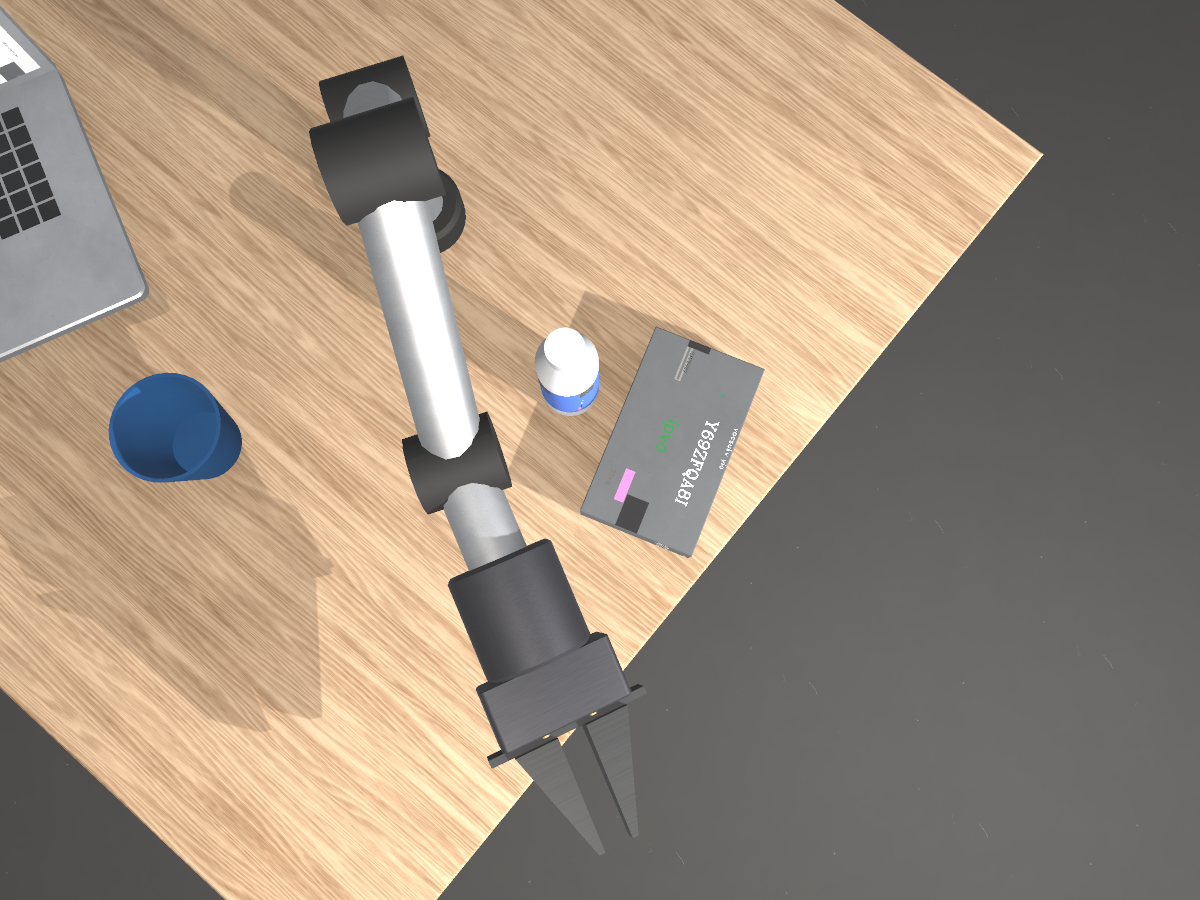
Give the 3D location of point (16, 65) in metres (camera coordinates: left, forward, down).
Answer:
(0.507, 0.827, -0.334)

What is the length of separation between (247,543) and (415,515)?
141mm

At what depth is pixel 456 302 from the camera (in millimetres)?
826

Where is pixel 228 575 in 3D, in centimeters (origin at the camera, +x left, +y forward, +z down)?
(30.8, 78.8, 10.4)

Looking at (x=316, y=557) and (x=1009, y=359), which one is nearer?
(x=316, y=557)

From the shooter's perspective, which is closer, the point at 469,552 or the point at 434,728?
the point at 469,552

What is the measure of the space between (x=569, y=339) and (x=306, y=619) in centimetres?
32.4

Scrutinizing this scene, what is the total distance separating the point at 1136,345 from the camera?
1.52 meters

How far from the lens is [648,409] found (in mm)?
772

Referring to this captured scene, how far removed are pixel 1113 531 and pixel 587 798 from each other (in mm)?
903

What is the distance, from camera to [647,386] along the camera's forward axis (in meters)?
0.78

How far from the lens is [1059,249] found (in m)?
1.54

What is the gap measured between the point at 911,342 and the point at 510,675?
1.12 meters

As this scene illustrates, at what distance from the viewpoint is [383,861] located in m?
0.75

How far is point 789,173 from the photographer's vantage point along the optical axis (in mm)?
844

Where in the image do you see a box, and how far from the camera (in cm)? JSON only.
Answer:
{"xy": [672, 442], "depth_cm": 76.8}

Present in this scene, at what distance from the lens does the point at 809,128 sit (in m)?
0.85
